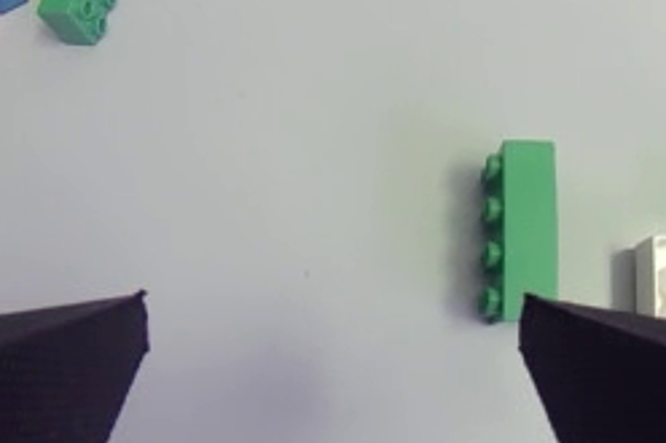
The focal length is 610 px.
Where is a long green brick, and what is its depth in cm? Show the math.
Position in the image: (519, 229)
Endpoints: (518, 140), (518, 318)
Span in pixels = 318 - 140 = 178 px
Real span ≈ 6.0 cm
Depth = focal length * real span / span in pixels = 610 * 6.0 / 178 = 20.6 cm
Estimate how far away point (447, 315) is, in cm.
22.0
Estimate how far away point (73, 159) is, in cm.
25.6
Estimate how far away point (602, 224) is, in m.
0.225
